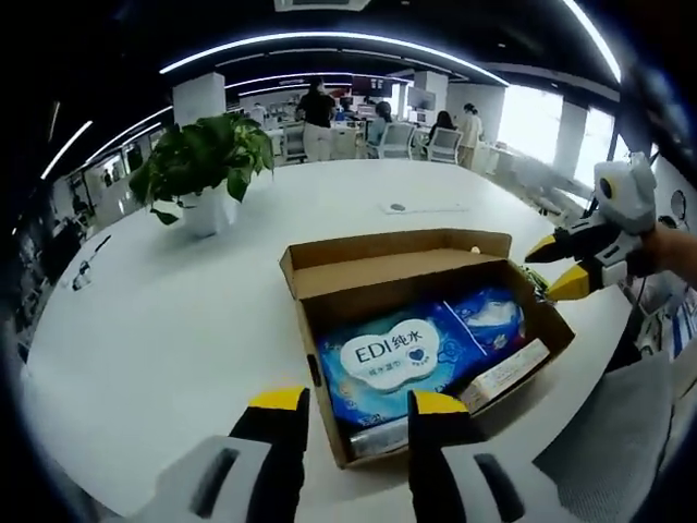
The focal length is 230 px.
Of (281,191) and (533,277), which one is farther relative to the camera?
(281,191)

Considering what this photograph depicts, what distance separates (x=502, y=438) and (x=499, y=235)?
28.6 centimetres

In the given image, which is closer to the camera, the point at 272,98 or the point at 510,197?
the point at 510,197

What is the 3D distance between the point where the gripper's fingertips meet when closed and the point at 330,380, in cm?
9.4

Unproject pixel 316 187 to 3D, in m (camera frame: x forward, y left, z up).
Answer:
(0.680, 0.136, 0.308)

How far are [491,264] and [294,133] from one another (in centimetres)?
300.5

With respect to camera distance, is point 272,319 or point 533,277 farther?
point 533,277

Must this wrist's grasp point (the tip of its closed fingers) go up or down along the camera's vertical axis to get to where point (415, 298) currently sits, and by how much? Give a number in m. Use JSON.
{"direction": "up", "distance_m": 0.034}

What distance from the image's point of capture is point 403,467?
0.17m

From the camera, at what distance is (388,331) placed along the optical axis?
254mm

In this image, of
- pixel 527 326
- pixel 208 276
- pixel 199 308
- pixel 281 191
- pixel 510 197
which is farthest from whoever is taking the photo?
pixel 510 197

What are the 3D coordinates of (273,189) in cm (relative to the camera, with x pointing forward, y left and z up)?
(68.4, 28.4, 31.8)

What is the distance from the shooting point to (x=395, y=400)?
198mm

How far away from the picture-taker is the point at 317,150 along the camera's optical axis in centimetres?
240.8

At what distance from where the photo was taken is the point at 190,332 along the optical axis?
0.27m

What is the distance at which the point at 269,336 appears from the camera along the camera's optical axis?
0.926ft

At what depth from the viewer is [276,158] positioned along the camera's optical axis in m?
2.71

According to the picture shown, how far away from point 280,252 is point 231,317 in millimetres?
167

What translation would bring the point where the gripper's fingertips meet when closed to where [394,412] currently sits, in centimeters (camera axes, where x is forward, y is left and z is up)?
(6.6, -3.6, -7.0)

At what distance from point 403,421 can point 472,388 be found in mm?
72

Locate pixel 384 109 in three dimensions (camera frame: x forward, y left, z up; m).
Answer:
(2.115, -0.306, 2.056)

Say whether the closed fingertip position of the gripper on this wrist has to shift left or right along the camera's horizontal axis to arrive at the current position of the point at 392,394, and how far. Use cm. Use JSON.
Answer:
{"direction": "right", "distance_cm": 3.5}

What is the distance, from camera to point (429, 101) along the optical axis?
266.4 cm

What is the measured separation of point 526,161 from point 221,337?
4542 mm

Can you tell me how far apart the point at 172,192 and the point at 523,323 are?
64.2 centimetres

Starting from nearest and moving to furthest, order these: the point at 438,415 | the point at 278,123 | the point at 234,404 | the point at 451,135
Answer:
the point at 438,415
the point at 234,404
the point at 451,135
the point at 278,123

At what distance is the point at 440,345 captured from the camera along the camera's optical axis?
23.4cm
